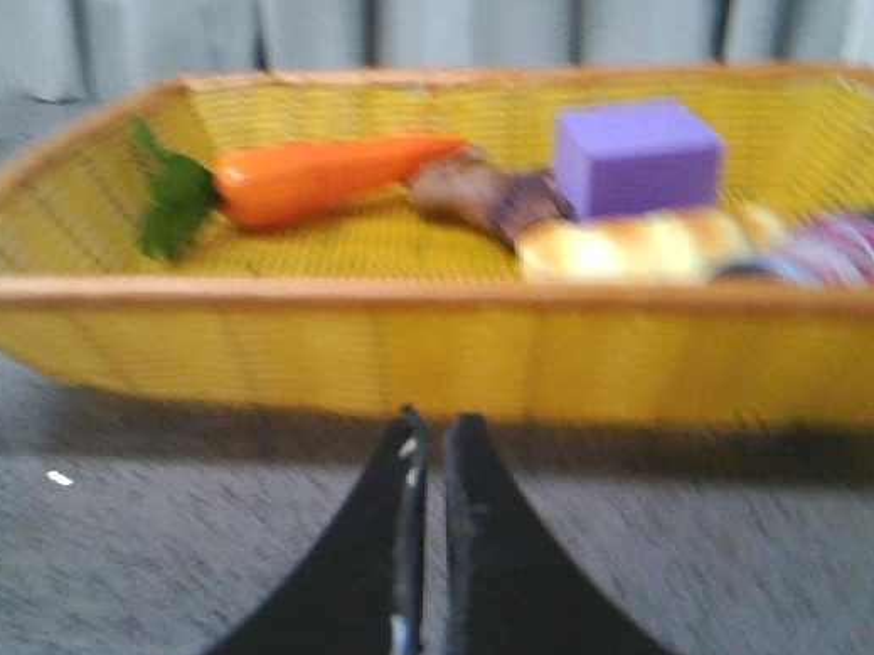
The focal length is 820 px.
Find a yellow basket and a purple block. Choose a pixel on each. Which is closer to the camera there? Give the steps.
Yellow basket: at (373, 308), depth ≈ 21.9 cm
Purple block: at (627, 157), depth ≈ 34.6 cm
Depths: 21.9 < 34.6
Closer to the camera: yellow basket
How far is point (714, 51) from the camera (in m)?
0.610
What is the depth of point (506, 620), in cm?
6.8
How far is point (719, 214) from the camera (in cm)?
32.2
